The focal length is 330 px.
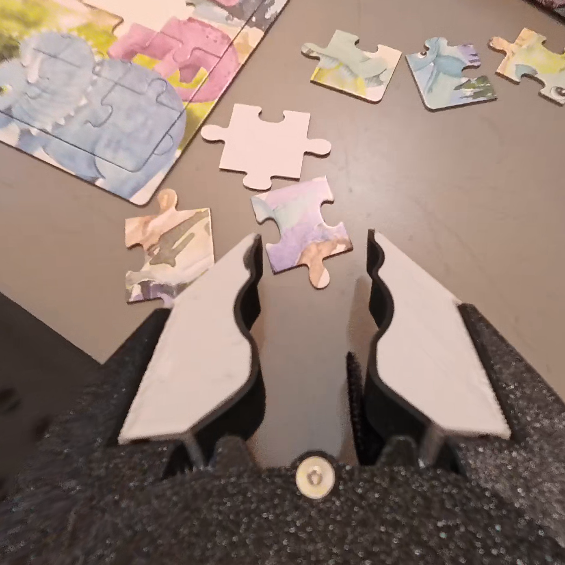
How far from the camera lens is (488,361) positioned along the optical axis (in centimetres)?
7.1

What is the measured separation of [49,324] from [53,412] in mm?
49

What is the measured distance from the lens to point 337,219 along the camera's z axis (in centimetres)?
17.7

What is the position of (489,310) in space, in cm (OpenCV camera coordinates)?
(10.8, 1.4, 15.8)

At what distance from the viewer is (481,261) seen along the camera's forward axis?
0.164 meters

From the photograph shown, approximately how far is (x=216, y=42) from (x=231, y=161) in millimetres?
91

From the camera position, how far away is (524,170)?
17.4 cm

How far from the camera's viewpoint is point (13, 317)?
0.565 feet

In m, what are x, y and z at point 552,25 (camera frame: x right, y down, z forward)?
(0.187, -0.178, 0.195)

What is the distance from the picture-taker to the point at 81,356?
0.554 ft

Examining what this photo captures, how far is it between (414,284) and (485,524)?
6.3cm

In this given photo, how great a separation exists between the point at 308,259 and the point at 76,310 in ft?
0.390

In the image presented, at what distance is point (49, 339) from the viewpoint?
0.557ft

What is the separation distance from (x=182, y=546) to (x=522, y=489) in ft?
0.173

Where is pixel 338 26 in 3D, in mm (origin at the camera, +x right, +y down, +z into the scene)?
(40, -175, 210)

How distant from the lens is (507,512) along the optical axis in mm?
45

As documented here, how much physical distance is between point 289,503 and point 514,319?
0.523 ft

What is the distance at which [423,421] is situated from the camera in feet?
0.204
